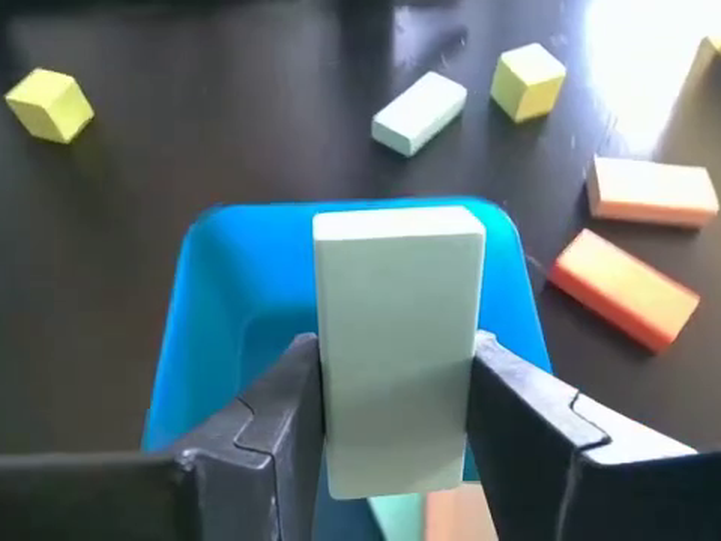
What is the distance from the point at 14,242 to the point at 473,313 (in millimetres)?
283

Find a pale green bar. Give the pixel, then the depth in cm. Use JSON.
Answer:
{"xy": [398, 325], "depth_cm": 8.7}

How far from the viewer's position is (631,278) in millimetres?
236

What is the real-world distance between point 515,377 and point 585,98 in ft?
1.028

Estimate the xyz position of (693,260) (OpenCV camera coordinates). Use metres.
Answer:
(0.178, -0.005, 0.262)

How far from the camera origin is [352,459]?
0.100m

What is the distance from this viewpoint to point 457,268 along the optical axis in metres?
0.083

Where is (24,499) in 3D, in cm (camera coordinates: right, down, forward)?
(-2.5, 1.7, 3.5)

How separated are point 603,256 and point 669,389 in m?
0.068

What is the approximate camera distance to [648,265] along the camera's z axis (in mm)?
260

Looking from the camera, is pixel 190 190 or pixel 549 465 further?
pixel 190 190

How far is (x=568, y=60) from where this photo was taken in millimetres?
357

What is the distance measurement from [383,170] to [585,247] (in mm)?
122

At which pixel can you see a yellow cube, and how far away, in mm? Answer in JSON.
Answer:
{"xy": [51, 104], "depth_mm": 290}

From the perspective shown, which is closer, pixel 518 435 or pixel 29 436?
pixel 518 435

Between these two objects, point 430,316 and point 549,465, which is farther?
point 430,316

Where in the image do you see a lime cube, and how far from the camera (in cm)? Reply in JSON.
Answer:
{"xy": [527, 80], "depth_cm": 29.5}

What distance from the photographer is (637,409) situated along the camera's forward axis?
21.9cm

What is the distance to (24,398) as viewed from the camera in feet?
0.722

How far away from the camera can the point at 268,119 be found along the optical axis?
1.063ft
